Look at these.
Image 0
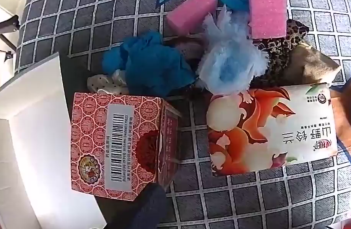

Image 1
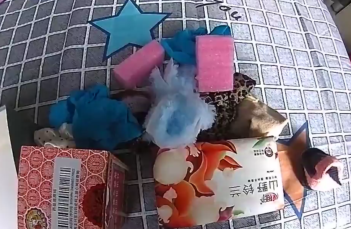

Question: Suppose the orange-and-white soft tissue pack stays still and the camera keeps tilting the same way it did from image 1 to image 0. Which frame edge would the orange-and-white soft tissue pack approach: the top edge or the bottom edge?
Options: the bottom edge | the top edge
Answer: the top edge

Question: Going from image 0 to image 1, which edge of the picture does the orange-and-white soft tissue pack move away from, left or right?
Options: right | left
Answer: right

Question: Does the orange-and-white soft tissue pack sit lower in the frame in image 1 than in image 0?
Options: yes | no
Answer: yes

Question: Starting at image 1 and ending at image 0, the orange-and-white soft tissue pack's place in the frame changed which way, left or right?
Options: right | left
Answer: right

